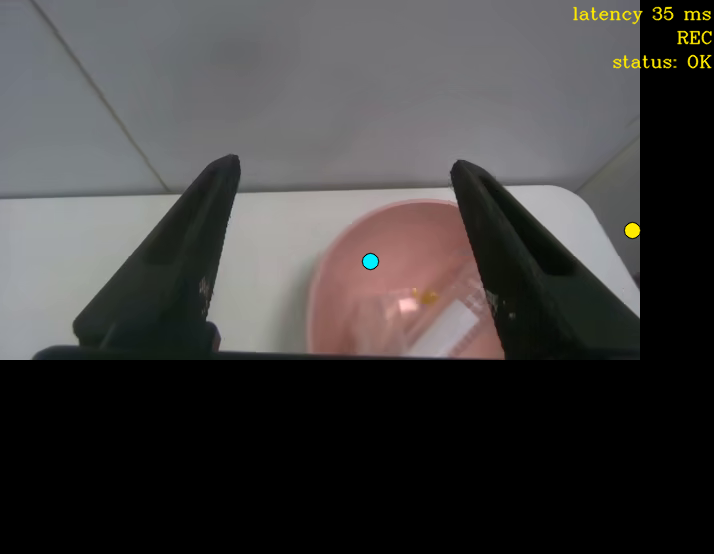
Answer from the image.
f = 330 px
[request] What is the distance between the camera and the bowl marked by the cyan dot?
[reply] The range from the camera to the bowl marked by the cyan dot is 8.9 inches.
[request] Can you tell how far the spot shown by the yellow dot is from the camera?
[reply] The depth of the spot shown by the yellow dot is 16.1 inches.
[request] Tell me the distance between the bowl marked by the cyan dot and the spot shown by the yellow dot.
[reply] The actual distance between the bowl marked by the cyan dot and the spot shown by the yellow dot is close to 16.0 inches.
